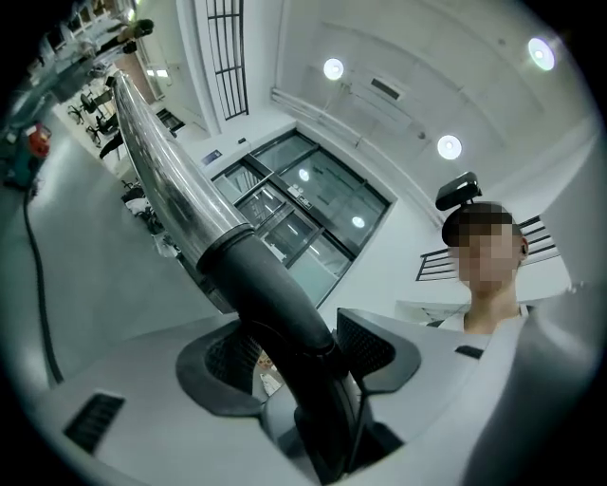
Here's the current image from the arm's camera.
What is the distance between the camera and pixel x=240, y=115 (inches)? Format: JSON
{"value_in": 120.9}
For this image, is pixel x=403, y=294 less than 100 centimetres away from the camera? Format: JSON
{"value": false}
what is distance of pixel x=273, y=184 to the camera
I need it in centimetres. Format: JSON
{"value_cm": 306.7}
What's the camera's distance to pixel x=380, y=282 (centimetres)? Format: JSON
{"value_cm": 263.7}
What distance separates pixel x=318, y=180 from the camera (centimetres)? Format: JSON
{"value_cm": 347.4}
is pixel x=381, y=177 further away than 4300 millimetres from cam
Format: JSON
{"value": false}
